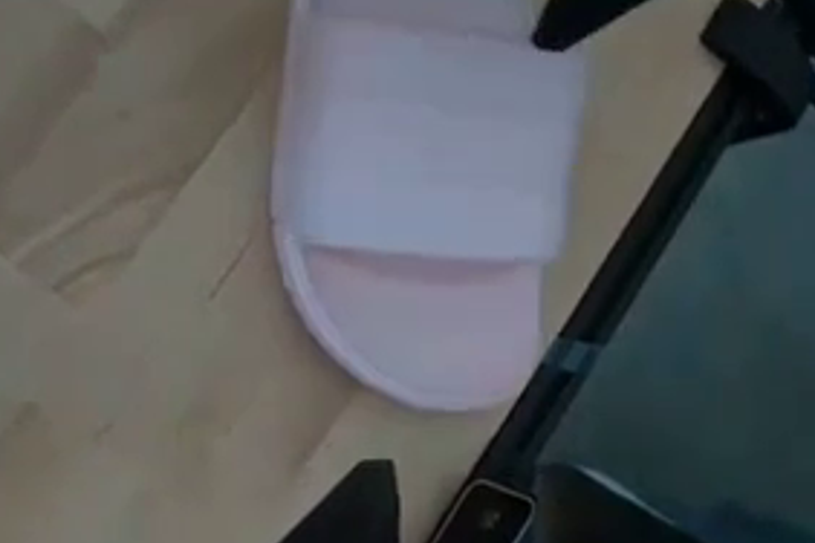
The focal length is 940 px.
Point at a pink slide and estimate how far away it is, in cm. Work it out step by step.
Pixel: (429, 111)
Opposite edges: (281, 104), (578, 125)
Span in the image = √((578 − 281)² + (125 − 104)²) = 298 px
Actual span ≈ 11.4 cm
Depth = focal length × actual span ÷ span in the image = 940 × 11.4 ÷ 298 = 36.0 cm
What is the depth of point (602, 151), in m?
0.395
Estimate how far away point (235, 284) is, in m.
0.335
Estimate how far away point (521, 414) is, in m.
0.376
